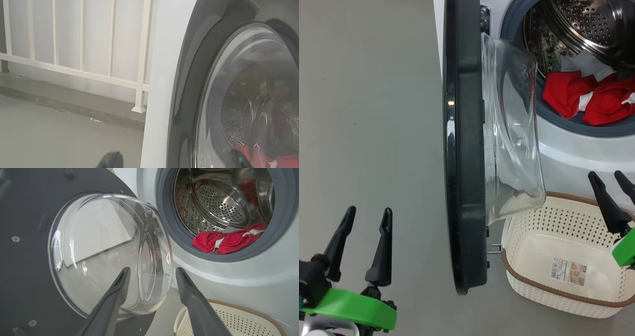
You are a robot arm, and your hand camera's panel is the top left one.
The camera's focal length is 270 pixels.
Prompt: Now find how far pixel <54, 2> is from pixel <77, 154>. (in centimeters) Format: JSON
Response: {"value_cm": 75.9}

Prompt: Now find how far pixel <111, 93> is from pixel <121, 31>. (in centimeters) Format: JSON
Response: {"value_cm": 37.2}

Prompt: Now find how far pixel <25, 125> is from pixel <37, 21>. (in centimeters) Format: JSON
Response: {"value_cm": 55.8}

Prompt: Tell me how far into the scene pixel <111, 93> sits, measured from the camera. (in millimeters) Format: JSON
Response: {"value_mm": 1532}

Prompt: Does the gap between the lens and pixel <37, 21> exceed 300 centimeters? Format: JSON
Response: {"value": false}

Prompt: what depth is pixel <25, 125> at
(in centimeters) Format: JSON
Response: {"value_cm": 141.4}

